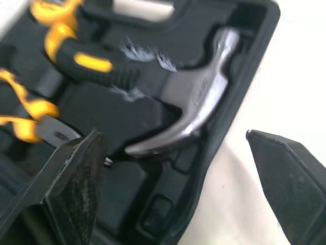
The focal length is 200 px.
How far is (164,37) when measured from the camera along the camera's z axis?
0.162 m

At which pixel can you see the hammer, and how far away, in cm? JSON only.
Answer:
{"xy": [199, 112], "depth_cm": 12.6}

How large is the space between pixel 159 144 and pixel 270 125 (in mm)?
75

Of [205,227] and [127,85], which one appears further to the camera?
[127,85]

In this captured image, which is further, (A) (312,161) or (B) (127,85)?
(B) (127,85)

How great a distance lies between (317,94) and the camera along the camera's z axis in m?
0.133

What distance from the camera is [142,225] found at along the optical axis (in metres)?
0.124

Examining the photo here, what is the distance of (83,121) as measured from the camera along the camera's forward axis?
149mm

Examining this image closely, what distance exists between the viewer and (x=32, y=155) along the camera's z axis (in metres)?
0.151

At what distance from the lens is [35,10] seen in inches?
7.75

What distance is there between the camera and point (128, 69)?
155 mm

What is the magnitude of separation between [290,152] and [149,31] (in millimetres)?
142

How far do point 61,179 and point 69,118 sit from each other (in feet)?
0.351

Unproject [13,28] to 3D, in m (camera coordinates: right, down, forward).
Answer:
(-0.155, -0.098, 0.208)

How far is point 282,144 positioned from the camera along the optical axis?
2.86 inches

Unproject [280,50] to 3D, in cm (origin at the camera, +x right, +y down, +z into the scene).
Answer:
(8.9, -5.5, 15.0)

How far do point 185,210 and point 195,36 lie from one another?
0.408 ft

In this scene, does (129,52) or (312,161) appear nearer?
(312,161)
